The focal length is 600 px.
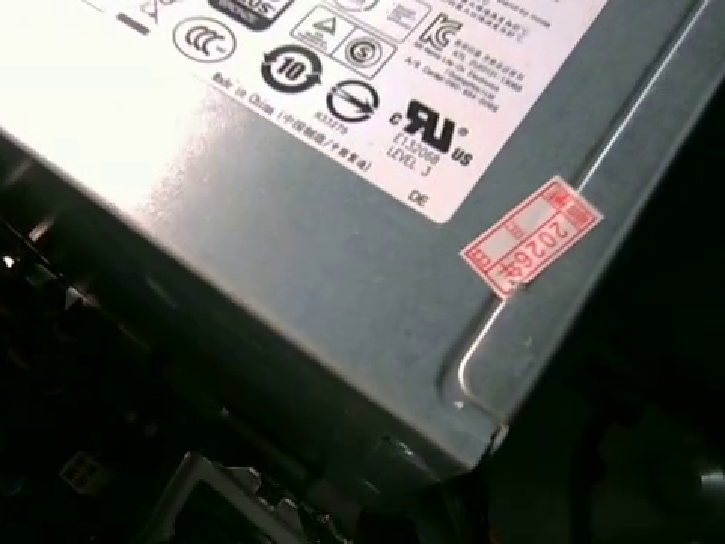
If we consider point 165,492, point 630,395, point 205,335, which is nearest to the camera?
point 205,335

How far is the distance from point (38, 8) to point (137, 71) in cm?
1.6

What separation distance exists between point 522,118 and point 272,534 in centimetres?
15.3

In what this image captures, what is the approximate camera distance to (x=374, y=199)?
0.06 m

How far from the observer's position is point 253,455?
18.8cm

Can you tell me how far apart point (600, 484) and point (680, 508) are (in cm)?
2.7

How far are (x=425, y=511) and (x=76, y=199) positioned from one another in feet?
0.52

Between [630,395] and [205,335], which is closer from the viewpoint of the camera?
[205,335]

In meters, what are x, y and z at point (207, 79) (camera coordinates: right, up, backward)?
(-0.018, 0.022, -0.070)

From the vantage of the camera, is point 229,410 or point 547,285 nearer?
point 547,285

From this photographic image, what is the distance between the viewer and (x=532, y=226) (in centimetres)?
6.4

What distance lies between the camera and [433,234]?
0.207 ft

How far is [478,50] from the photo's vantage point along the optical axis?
7.3cm

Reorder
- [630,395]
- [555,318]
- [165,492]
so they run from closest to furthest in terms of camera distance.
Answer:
1. [555,318]
2. [165,492]
3. [630,395]

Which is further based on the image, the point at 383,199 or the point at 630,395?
the point at 630,395

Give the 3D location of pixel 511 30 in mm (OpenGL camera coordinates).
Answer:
(18, 29, -74)

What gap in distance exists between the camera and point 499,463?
0.20m

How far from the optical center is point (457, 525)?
171mm

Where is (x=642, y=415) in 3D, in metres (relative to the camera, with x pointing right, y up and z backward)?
(0.098, -0.050, -0.207)

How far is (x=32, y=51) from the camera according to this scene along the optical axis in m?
0.07

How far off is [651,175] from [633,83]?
0.041 ft

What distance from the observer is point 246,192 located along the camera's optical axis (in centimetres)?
6.4

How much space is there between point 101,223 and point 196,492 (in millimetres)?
134
